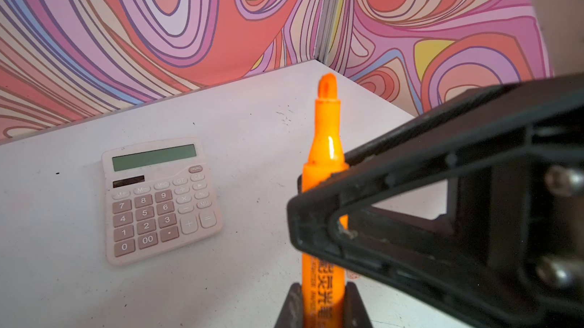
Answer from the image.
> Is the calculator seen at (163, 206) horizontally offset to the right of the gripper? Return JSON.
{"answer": false}
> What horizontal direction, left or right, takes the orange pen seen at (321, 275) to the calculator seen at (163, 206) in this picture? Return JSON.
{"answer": "left"}
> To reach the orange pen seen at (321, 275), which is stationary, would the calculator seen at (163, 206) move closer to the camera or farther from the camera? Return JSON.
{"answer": "closer"}
